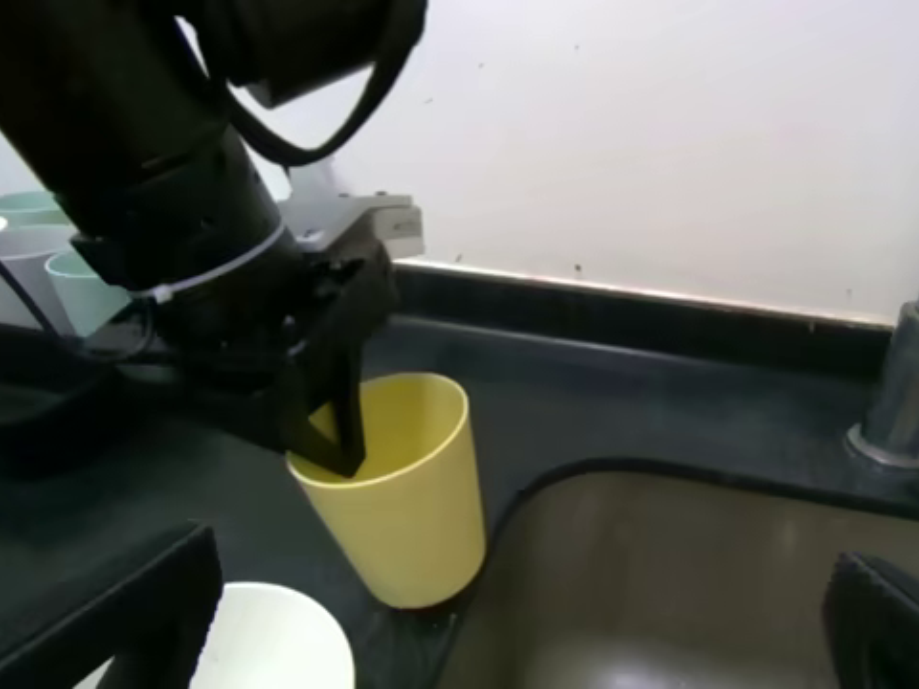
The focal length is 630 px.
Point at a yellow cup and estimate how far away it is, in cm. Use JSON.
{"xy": [399, 513], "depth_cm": 23.8}
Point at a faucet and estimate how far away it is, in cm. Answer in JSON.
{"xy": [889, 437], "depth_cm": 37.7}
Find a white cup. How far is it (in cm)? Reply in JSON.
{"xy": [23, 247], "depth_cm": 45.3}
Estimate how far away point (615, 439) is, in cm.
39.8
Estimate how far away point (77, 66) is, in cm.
15.4
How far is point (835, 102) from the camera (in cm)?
40.7
